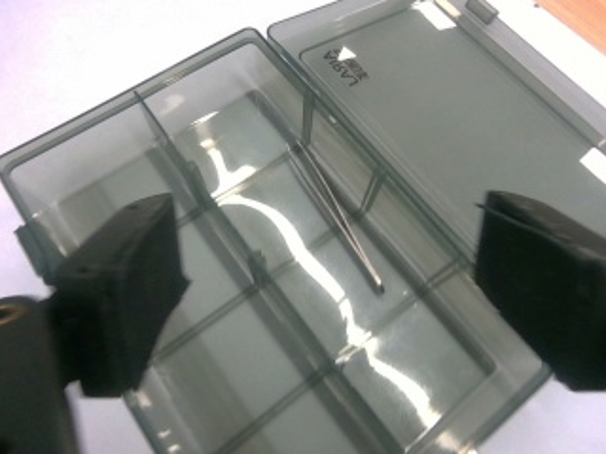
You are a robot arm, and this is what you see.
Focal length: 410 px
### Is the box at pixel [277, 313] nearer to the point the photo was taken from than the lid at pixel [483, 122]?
yes

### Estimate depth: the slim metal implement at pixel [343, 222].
20.5 cm

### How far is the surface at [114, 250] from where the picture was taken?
7.4 cm

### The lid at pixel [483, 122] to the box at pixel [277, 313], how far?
15.5 cm

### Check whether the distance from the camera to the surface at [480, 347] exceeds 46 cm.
no

